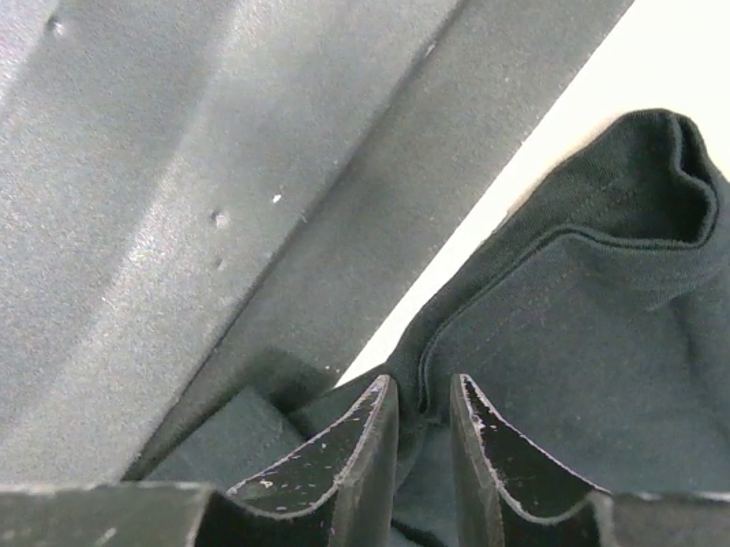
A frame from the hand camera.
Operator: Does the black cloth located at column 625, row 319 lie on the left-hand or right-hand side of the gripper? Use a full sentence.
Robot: Relative to the end effector, the black cloth located at column 625, row 319 falls on the right.
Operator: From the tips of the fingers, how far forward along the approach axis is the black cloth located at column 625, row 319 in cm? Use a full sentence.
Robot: The axial distance from the jaws to the black cloth located at column 625, row 319 is 2.3 cm.
